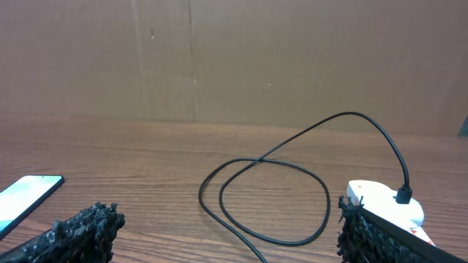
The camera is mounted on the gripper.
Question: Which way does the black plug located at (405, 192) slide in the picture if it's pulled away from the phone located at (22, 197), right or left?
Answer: right

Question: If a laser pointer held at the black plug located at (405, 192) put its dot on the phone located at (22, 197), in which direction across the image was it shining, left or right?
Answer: left

